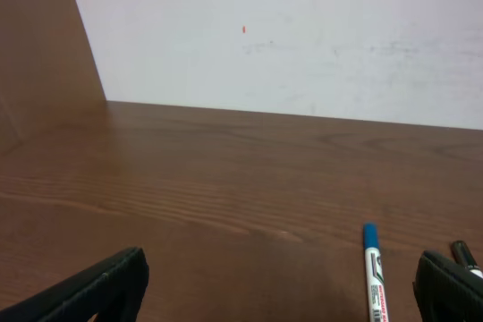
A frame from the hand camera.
### Is the black marker at (461, 251) located at a straight-line distance of at most 20 inches from the gripper's fingertips? Reply YES or NO.
YES

### Based on the image, should the gripper go left or right to approach the blue-capped white marker at (376, 281)?
right

### To narrow the gap to the blue-capped white marker at (376, 281), which vertical direction should the gripper move in the picture?
down

